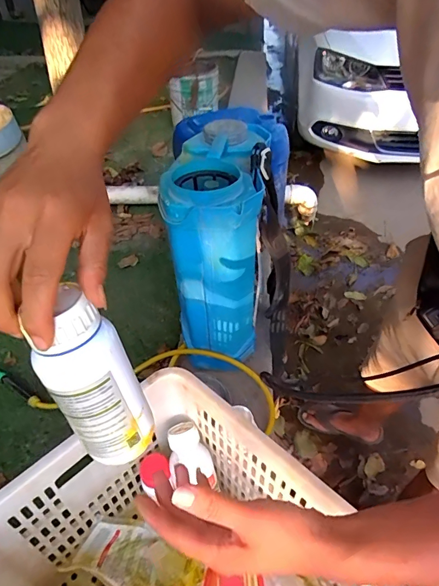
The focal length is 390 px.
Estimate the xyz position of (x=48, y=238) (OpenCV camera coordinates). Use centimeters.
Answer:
(-10.2, -3.2, 23.0)

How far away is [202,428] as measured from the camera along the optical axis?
0.622 meters

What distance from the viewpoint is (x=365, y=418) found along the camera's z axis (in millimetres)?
1119

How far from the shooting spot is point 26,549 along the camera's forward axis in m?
0.534

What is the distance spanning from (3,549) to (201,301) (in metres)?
0.497

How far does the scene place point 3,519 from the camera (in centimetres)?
47.1

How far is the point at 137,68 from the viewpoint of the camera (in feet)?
1.068

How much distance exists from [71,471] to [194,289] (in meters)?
0.389

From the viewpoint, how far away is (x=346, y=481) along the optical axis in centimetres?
114.7

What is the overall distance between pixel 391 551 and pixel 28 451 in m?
0.808

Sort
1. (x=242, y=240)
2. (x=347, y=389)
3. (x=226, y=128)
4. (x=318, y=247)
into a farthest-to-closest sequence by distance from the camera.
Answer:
(x=318, y=247), (x=347, y=389), (x=226, y=128), (x=242, y=240)

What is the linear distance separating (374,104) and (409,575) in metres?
2.476

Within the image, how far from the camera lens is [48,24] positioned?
222.3 cm

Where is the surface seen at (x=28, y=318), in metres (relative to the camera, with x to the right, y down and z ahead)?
(-0.114, 0.015, 0.230)

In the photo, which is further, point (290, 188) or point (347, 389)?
point (290, 188)

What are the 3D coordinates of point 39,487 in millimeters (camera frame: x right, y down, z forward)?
(-230, 248, 495)

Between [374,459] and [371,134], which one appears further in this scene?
[371,134]

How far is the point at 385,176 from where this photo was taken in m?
2.644

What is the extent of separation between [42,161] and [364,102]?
2492 mm

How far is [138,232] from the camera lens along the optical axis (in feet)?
5.383

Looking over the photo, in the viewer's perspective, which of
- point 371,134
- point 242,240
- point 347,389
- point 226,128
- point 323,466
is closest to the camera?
point 242,240

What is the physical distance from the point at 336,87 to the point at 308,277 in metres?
1.349

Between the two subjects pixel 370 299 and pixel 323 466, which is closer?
pixel 323 466
